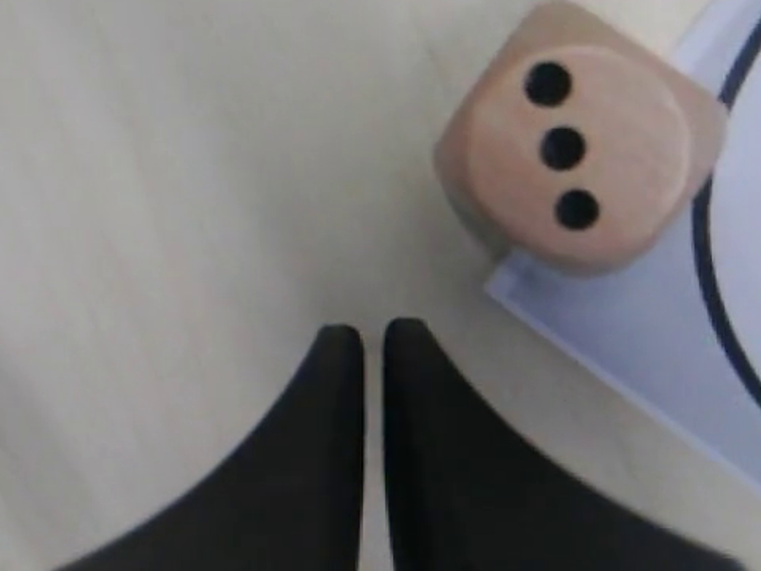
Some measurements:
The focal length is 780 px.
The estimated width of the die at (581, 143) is 2.9 centimeters.
